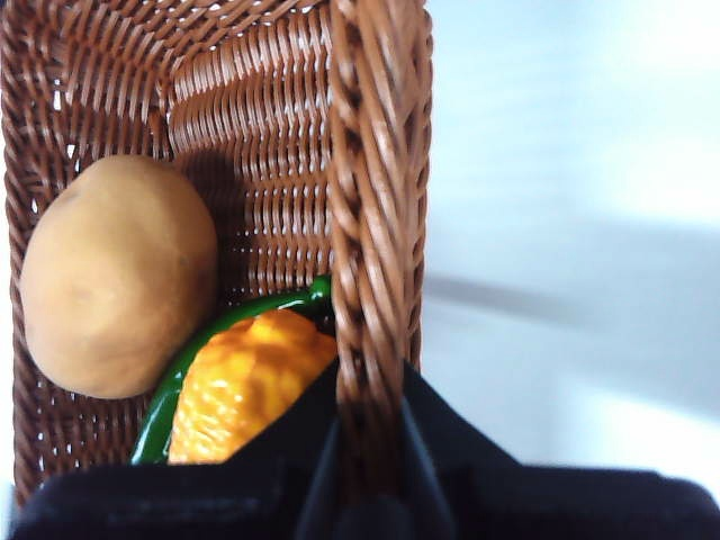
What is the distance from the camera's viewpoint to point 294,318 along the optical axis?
0.157 metres

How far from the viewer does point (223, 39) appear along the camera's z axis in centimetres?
21.4

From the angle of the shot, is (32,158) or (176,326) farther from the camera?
(32,158)

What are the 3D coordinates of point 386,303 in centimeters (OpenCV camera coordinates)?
(0.3, 0.7, 10.1)

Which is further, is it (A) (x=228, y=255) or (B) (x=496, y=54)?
(B) (x=496, y=54)

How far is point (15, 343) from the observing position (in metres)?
0.198

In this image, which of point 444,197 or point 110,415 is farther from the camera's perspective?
point 444,197

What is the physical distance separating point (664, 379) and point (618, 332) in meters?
0.023

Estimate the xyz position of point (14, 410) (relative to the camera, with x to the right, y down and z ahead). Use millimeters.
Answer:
(-139, 55, 198)

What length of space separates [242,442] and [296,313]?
0.044 meters

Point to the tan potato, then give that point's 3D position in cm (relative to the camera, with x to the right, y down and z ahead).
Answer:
(118, 276), at (-8.2, 0.3, 16.6)

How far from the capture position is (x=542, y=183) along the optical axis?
0.742 ft

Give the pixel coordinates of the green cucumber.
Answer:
(190, 360)

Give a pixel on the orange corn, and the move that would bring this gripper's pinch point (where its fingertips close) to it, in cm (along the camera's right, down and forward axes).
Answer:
(246,388), offset (-3.4, 0.3, 1.5)

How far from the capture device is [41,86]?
0.210 metres

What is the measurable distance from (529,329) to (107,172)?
0.178 metres

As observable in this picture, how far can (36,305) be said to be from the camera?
0.168 m

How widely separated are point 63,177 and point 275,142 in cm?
9.7

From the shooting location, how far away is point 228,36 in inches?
8.31

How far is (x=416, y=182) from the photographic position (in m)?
0.109
